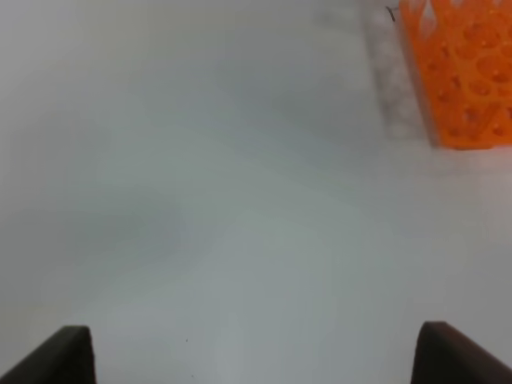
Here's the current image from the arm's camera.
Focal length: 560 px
Prompt: Which horizontal and vertical shift centers the end effector on the test tube rack at x=471, y=74, in cm? Count right and up as positive.
Response: [16.2, 1.7]

Prompt: From where this photo was taken, how far away is the test tube rack at x=471, y=74, in cm?
Response: 40.3

